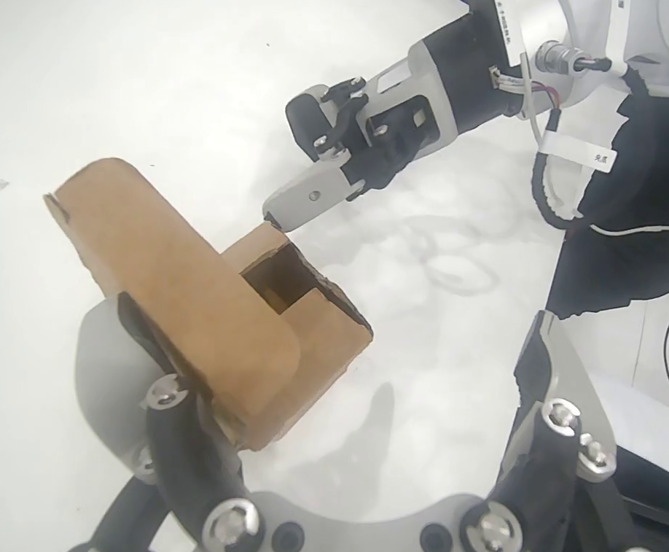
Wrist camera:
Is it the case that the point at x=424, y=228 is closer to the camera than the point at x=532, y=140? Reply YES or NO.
YES
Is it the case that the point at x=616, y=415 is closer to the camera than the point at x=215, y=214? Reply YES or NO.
NO
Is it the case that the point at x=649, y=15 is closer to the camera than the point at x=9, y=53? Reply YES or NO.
YES
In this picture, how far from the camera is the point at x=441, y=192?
312 millimetres
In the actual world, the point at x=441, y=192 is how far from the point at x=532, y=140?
137 millimetres
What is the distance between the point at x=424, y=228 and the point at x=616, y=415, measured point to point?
615 millimetres
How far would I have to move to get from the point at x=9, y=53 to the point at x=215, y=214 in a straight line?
247 millimetres
